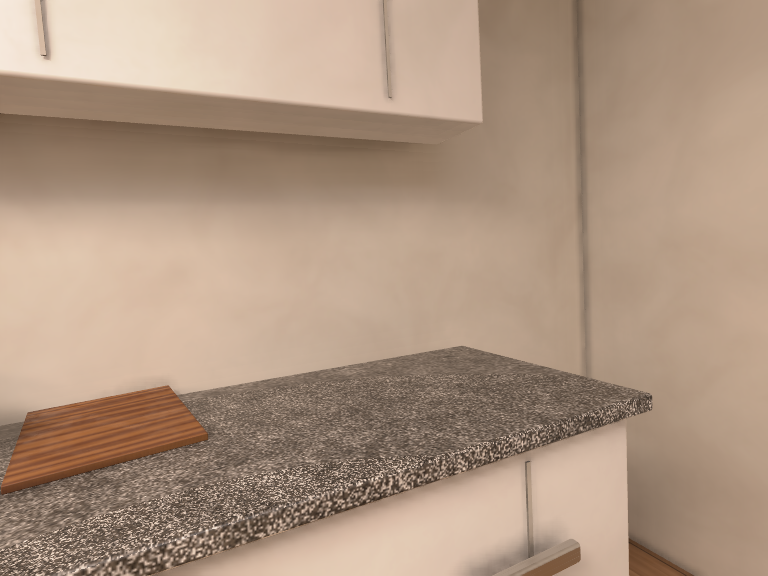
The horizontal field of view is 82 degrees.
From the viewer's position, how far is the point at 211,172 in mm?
1249

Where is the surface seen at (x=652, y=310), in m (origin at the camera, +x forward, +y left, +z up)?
(1.680, -1.015, -0.085)

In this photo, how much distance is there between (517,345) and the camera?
1785 mm

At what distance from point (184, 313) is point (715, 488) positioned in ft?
6.012

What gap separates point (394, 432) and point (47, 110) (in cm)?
99.4

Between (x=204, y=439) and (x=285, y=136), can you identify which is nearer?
(x=204, y=439)

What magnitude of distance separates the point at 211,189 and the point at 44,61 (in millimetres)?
485

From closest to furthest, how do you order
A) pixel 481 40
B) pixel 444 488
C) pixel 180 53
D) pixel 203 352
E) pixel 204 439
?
1. pixel 444 488
2. pixel 204 439
3. pixel 180 53
4. pixel 203 352
5. pixel 481 40

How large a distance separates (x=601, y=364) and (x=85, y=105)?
6.445 ft

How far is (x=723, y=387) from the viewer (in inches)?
58.49

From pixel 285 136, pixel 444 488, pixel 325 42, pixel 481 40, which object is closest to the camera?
pixel 444 488

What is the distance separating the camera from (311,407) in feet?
3.254

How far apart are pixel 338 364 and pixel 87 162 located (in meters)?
0.884

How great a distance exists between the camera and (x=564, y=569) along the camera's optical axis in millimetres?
910

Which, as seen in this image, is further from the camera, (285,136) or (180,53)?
(285,136)

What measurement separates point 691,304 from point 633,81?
854mm

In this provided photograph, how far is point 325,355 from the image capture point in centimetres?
142.1

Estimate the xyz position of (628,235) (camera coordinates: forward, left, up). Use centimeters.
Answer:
(174.1, -95.8, 20.6)

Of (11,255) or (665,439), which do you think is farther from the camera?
(665,439)

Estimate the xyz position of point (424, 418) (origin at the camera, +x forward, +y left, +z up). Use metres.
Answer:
(0.886, -0.081, -0.260)

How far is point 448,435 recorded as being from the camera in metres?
0.797

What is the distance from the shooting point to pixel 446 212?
5.275 feet

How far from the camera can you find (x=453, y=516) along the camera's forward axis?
778 mm
